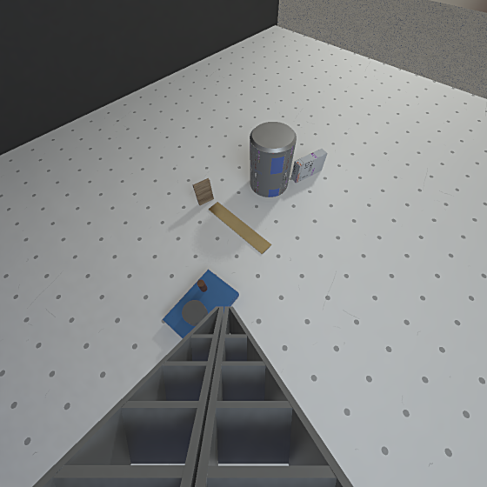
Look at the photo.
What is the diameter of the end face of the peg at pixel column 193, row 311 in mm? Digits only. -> 30
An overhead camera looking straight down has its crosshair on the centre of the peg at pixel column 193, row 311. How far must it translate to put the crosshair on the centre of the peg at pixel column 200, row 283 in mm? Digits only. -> 38
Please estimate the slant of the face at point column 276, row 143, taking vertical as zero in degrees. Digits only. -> 90
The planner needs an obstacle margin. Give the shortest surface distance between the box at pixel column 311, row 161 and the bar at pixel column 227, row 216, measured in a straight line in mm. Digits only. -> 138
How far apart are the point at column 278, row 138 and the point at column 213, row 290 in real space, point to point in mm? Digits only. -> 252
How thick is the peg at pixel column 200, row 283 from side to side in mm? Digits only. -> 10
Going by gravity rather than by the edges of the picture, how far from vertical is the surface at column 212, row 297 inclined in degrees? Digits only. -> 90
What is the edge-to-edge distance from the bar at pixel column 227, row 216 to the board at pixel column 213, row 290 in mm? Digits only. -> 77
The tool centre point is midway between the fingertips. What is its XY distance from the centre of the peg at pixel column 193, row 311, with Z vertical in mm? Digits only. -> 80
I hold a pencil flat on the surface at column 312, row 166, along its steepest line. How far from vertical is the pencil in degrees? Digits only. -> 0
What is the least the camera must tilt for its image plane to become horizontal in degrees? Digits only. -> 29
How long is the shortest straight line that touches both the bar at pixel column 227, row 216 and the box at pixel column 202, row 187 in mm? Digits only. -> 11
